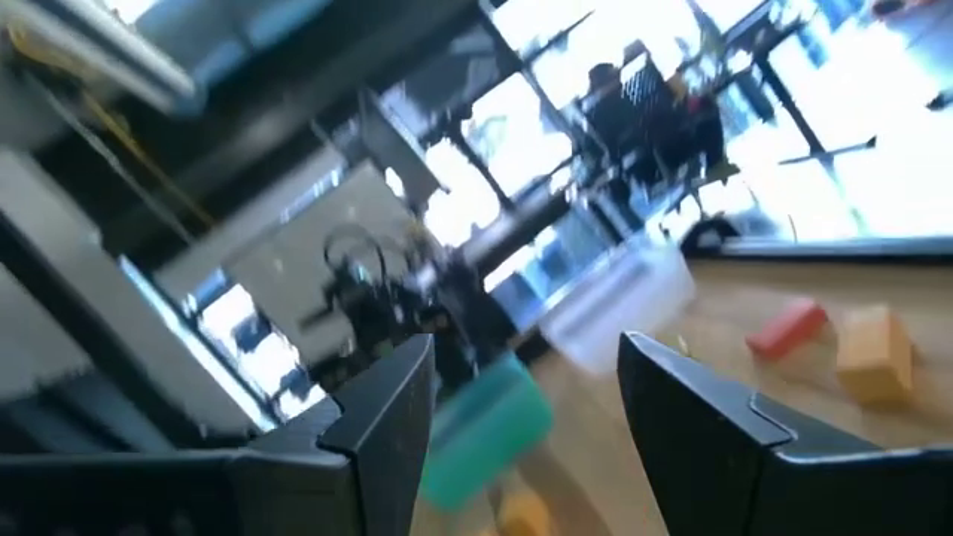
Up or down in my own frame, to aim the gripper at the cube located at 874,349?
Move down.

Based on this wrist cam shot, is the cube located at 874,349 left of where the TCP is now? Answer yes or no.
no

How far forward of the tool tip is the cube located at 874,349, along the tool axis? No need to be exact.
Around 18 cm to go.

